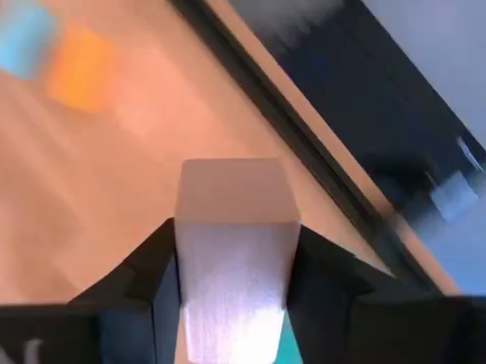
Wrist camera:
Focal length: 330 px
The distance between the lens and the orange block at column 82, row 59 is 28 cm.
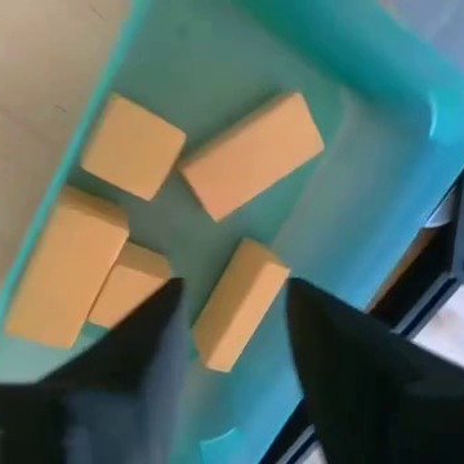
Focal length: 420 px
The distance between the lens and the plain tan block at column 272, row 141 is 18 cm.
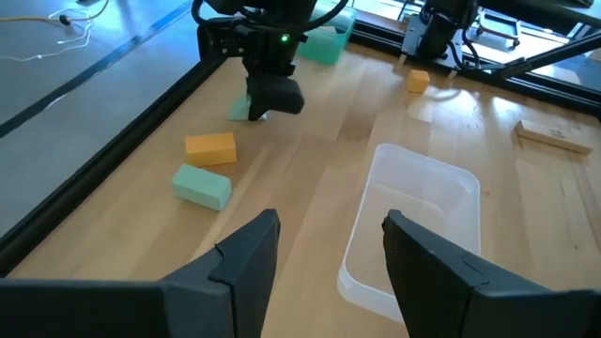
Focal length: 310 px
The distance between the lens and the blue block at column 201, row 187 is 35 cm.
